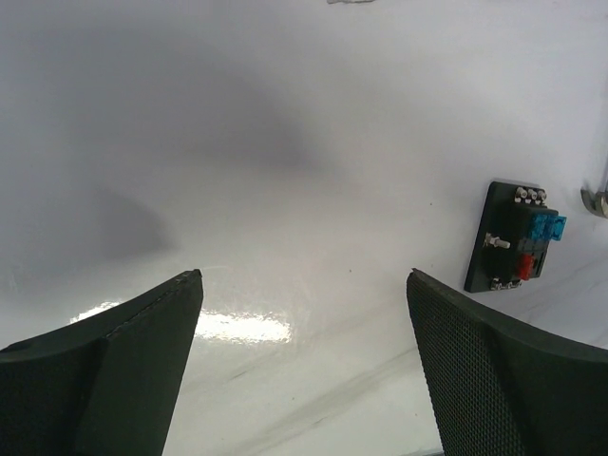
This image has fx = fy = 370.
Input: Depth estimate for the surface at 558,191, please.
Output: 13 inches.
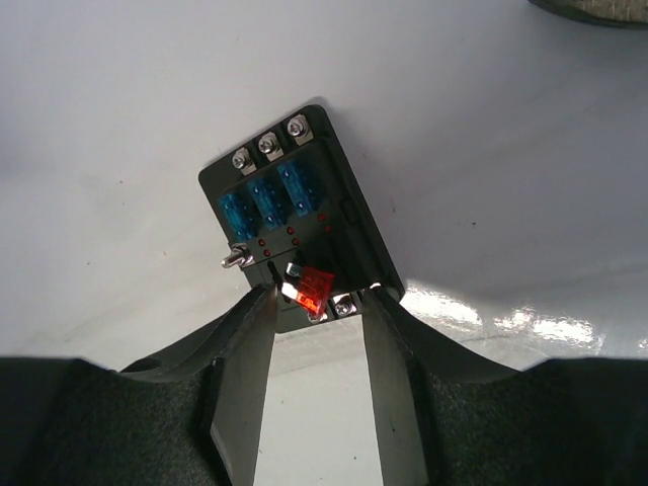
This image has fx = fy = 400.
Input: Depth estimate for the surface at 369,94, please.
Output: 6 inches.
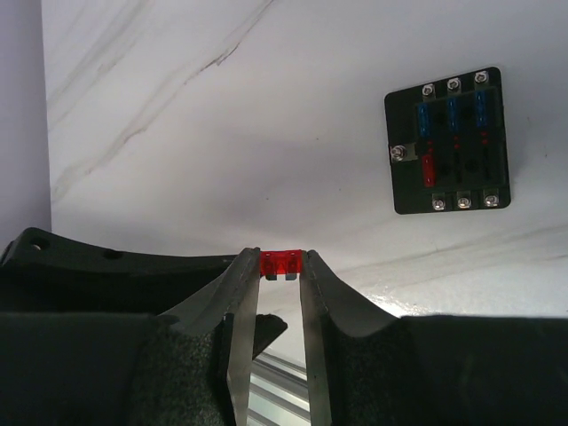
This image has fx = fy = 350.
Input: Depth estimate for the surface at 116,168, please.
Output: 18 inches.
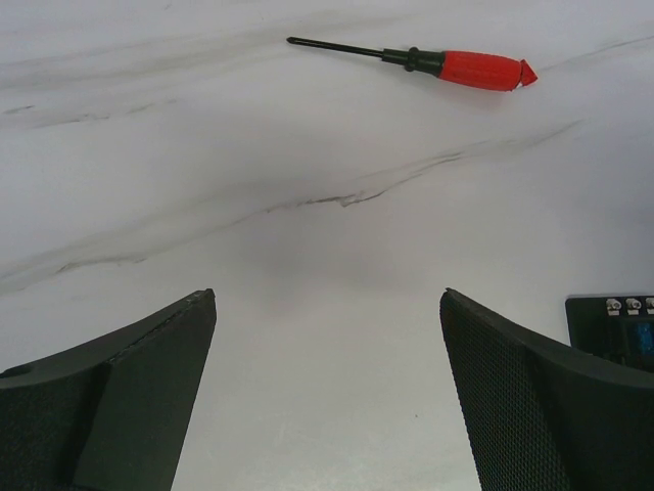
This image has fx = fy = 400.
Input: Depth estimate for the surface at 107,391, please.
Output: 3 inches.
